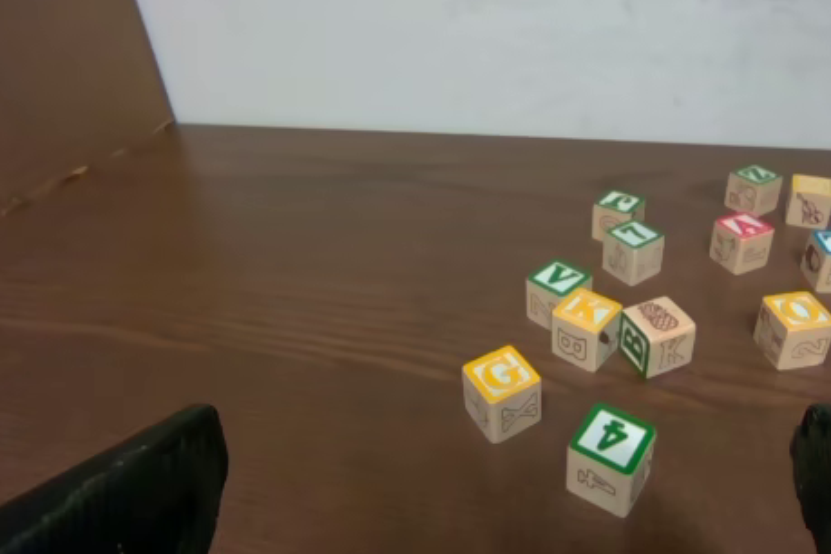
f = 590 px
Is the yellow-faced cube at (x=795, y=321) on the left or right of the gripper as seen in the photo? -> Should be right.
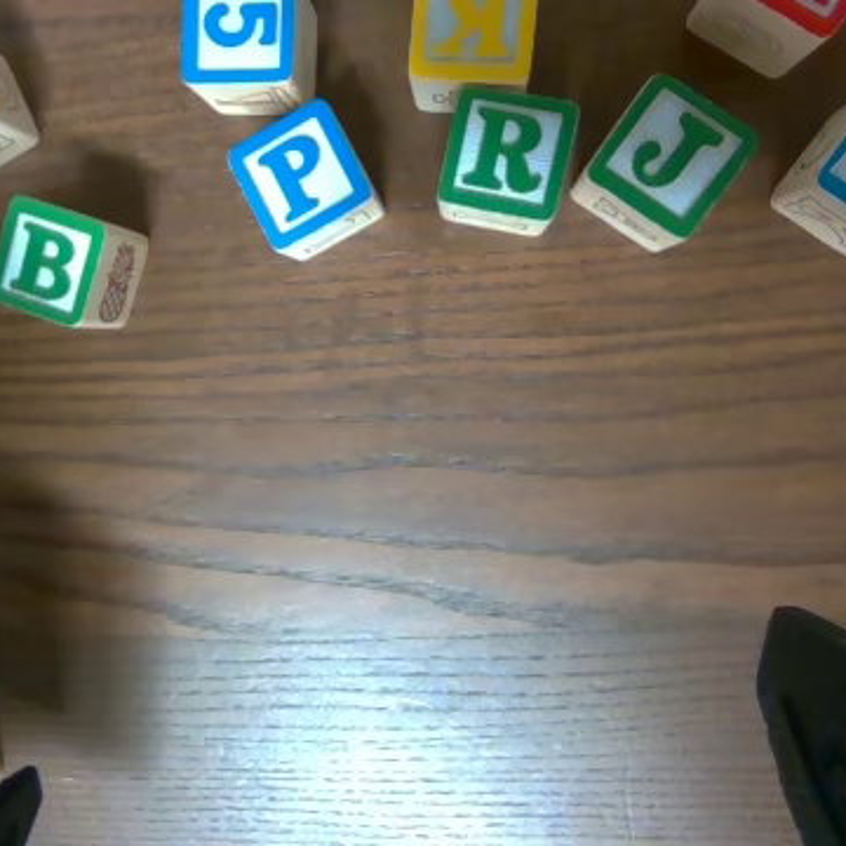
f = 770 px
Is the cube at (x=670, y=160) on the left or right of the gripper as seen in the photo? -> Should be right.
